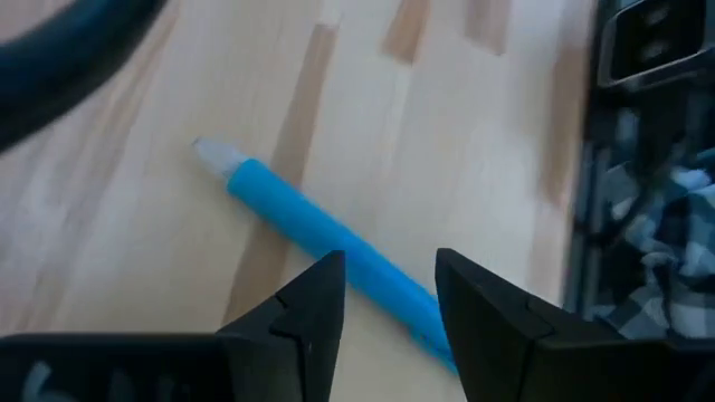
how much further does the gripper need to advance to be level with the blue pen at (x=313, y=223)
In metres, please.
0.015 meters
Up-down offset from the TCP line to the blue pen at (x=313, y=223), per the wrist camera? In metres, please.
0.008 meters up
lateral offset of the blue pen at (x=313, y=223) from the gripper fingers?
A. 0.026 meters left
B. 0.026 meters right
A. 0.026 meters left
